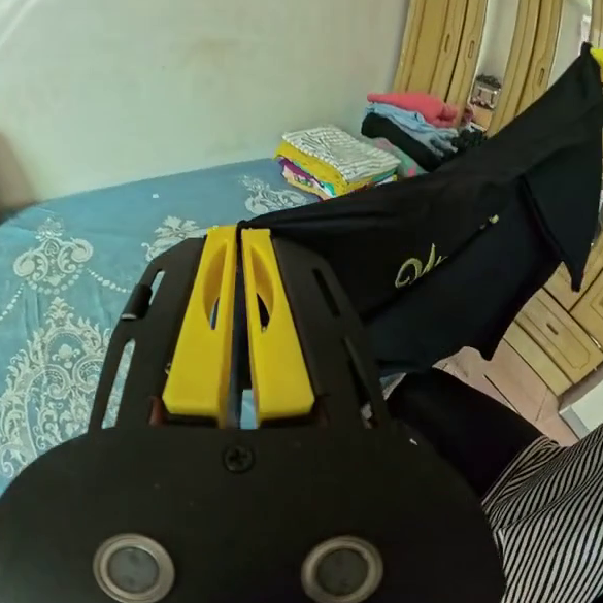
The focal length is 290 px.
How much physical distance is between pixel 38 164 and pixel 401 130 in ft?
5.48

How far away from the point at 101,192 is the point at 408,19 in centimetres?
199.6

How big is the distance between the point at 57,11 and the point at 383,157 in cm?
139.2

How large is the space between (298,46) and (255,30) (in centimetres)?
25.8

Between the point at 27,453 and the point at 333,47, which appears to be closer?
the point at 27,453

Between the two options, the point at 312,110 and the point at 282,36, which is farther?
the point at 312,110

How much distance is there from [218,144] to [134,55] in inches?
22.55

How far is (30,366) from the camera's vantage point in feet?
1.63

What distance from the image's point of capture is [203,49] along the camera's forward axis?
800 millimetres

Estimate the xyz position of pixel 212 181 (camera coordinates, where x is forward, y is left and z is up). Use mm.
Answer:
(1143, 380, 517)

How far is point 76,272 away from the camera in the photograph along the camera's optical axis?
694 mm

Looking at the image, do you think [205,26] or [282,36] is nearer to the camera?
[205,26]

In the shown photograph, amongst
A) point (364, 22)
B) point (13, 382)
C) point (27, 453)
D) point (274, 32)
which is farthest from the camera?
point (364, 22)

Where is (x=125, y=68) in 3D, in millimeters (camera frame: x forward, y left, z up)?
(675, 614, 828)

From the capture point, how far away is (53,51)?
1.502 feet

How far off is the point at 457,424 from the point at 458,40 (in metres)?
1.78

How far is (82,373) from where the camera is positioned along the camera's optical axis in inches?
21.39

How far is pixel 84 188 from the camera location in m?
0.91

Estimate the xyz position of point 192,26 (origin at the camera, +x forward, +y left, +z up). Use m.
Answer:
(0.697, 0.367, 1.022)

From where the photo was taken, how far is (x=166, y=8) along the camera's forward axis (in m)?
0.59

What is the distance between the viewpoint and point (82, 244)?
0.76m

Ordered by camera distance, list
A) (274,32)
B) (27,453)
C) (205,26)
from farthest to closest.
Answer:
(274,32) > (205,26) > (27,453)

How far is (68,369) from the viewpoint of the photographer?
53.5cm
